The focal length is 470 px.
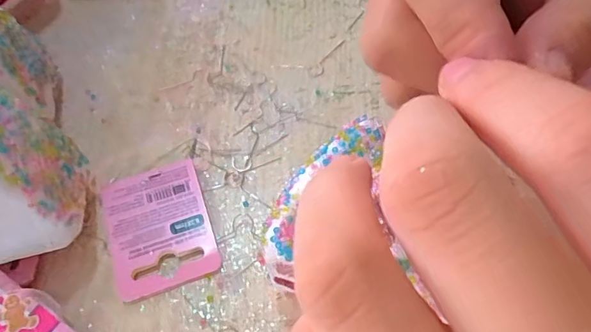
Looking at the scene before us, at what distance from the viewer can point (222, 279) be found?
198 mm

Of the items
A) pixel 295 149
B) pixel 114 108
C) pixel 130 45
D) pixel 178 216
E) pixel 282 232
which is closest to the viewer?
pixel 282 232

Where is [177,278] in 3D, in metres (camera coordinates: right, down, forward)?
(-0.050, 0.048, 0.198)

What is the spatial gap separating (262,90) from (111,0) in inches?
5.23

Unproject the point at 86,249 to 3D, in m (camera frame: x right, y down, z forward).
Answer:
(-0.094, 0.038, 0.211)

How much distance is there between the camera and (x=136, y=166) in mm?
234

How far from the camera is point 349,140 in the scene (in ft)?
0.555

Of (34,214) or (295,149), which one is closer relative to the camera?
(34,214)

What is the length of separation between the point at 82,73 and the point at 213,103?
0.273 feet

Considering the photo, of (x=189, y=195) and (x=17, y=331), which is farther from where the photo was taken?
(x=189, y=195)

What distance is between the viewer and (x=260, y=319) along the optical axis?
189 mm

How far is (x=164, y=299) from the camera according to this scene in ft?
0.642

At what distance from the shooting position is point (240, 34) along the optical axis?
0.932 ft

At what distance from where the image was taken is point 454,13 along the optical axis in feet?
0.342

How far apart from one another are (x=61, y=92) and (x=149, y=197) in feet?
0.317

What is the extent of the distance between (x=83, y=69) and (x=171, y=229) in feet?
0.418

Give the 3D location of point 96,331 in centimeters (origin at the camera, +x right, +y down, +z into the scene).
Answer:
(-8.1, 6.7, 19.0)

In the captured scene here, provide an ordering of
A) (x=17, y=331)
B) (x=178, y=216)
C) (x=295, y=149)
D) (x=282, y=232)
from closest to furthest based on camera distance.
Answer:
(x=282, y=232)
(x=17, y=331)
(x=178, y=216)
(x=295, y=149)

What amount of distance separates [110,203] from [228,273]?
0.066m

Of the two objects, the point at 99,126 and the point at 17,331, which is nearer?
the point at 17,331

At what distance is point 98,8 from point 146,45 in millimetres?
53

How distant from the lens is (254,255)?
0.202m

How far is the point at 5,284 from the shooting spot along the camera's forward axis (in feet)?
0.624
